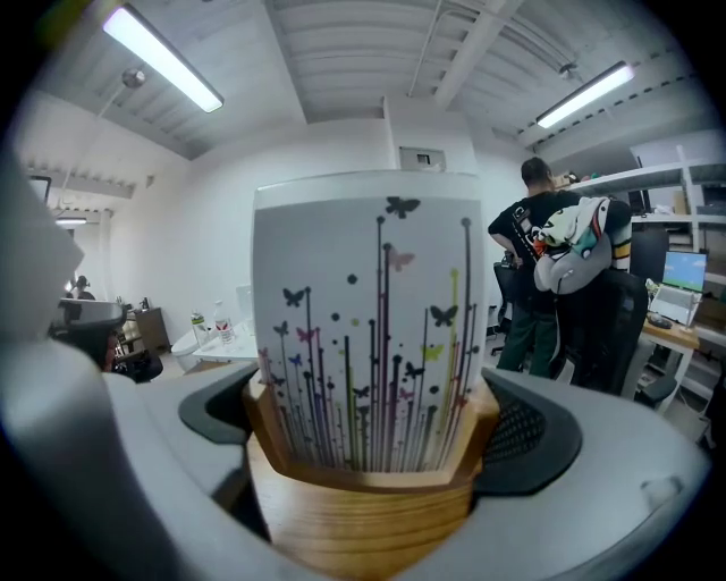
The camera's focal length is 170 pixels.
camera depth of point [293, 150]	4.7ft
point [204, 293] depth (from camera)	5.4ft
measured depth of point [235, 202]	4.9ft
